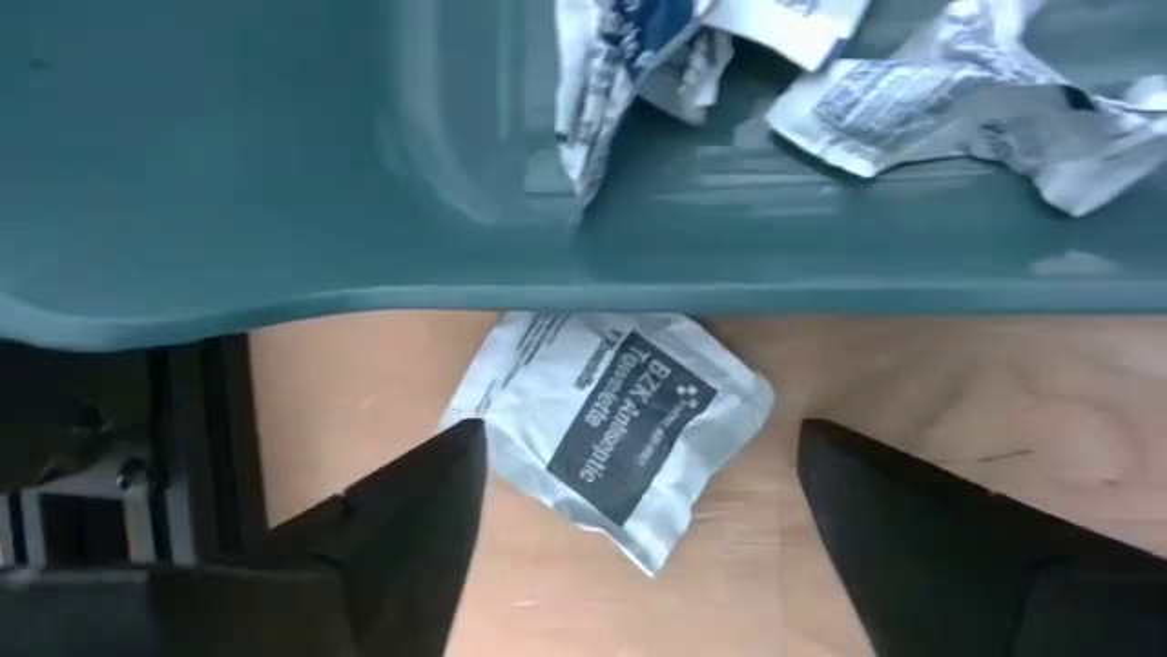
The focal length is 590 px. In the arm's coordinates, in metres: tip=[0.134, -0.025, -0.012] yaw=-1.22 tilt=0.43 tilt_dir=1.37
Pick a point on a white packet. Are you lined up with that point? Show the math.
White packet: at (617, 402)
Going straight down, the gripper lands at: (643, 437)
Error right in the image ≈ -0.004 m
Error up in the image ≈ 0.007 m
Image right, in the arm's axes = (cos(yaw), sin(yaw)) = (cos(-1.22), sin(-1.22)) = (0.344, -0.939)
Image up, in the arm's axes = (-sin(yaw), cos(yaw)) = (0.939, 0.344)
Move = error right × image right + error up × image up = -0.004 × (0.344, -0.939) + 0.007 × (0.939, 0.344) = (0.005, 0.006) m
Target = tip + move = (0.134, -0.025) + (0.005, 0.006) = (0.139, -0.019) m
Distance to move = √(0.005² + 0.006²) = 0.008 m
Lined up (within 0.02 m)? 0.008 < 0.02, so yes
